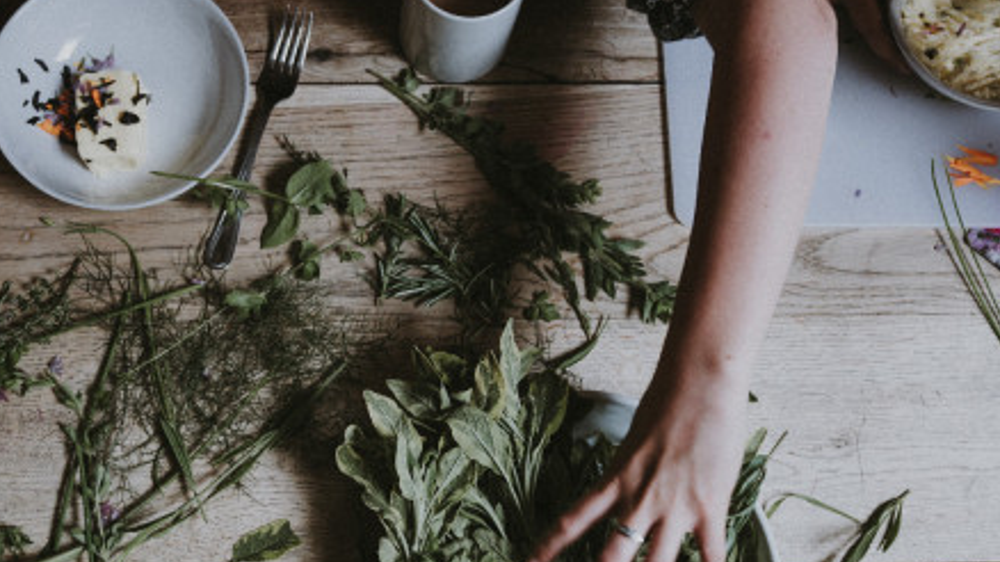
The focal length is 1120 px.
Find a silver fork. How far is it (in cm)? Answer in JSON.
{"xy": [265, 101], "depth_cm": 77.5}
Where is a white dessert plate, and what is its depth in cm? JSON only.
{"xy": [138, 44], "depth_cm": 77.8}
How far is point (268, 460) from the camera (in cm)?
74.2
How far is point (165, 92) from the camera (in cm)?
77.5
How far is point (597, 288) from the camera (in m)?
0.76
